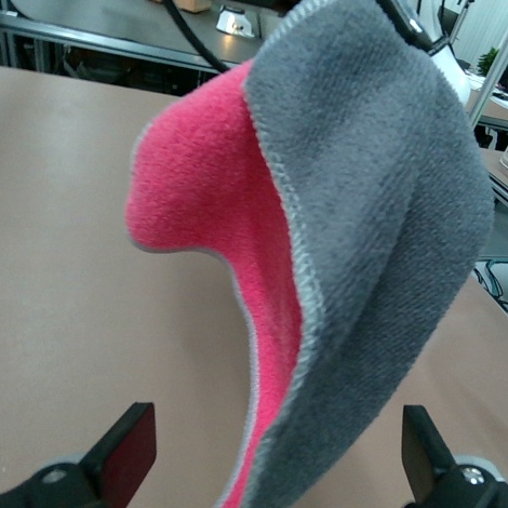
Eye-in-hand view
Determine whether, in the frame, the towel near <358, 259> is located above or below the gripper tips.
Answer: Above.
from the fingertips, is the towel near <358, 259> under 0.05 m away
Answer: No.
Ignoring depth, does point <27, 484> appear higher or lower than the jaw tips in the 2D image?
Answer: Lower.
